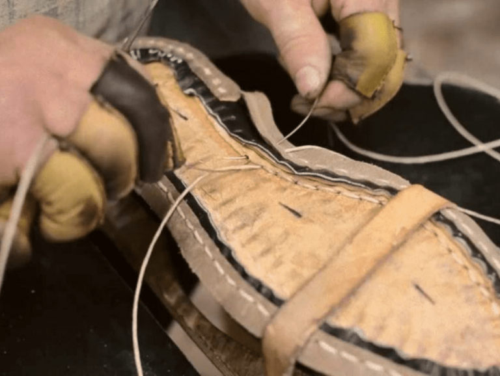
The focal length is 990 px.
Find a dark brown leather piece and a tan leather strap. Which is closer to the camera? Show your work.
Dark brown leather piece: pixel (140, 116), depth ≈ 47.9 cm
Tan leather strap: pixel (344, 275), depth ≈ 53.2 cm
Compare the depths: 47.9 < 53.2
Closer: dark brown leather piece
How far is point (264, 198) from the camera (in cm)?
58.0
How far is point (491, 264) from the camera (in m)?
0.554
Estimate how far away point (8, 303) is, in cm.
59.4
